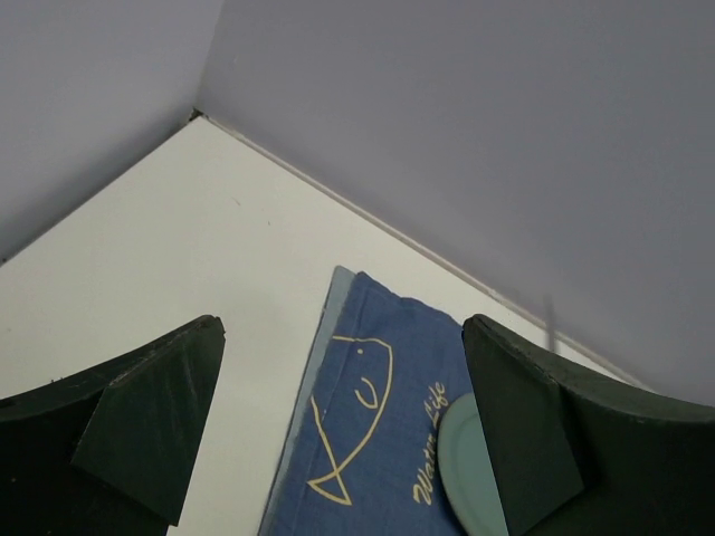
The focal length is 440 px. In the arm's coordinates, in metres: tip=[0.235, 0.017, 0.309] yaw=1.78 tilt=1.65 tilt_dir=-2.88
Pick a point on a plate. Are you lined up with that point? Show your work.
Plate: at (463, 457)
Where the gripper would land, going straight down: (164, 532)
Error right in the image: about 0.312 m
Error up in the image: about 0.118 m
Image right, in the arm's axes = (cos(yaw), sin(yaw)) = (cos(1.78), sin(1.78)) = (-0.208, 0.978)
Image up, in the arm's axes = (-sin(yaw), cos(yaw)) = (-0.978, -0.208)
Move = error right * image right + error up * image up = 0.312 * (-0.208, 0.978) + 0.118 * (-0.978, -0.208) = (-0.180, 0.281) m
Target = tip + move = (0.235, 0.017) + (-0.180, 0.281) = (0.055, 0.298) m
Distance to move = sqrt((-0.180)^2 + 0.281^2) = 0.334 m
Lined up (within 0.02 m)? 0.334 >= 0.02, so no
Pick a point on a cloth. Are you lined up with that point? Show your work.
Cloth: at (361, 475)
Where the gripper would land, going straight down: (164, 532)
Error right in the image: about 0.173 m
Error up in the image: about 0.074 m
Image right, in the arm's axes = (cos(yaw), sin(yaw)) = (cos(1.78), sin(1.78)) = (-0.208, 0.978)
Image up, in the arm's axes = (-sin(yaw), cos(yaw)) = (-0.978, -0.208)
Move = error right * image right + error up * image up = 0.173 * (-0.208, 0.978) + 0.074 * (-0.978, -0.208) = (-0.108, 0.154) m
Target = tip + move = (0.235, 0.017) + (-0.108, 0.154) = (0.127, 0.171) m
Distance to move = sqrt((-0.108)^2 + 0.154^2) = 0.188 m
Lined up (within 0.02 m)? 0.188 >= 0.02, so no
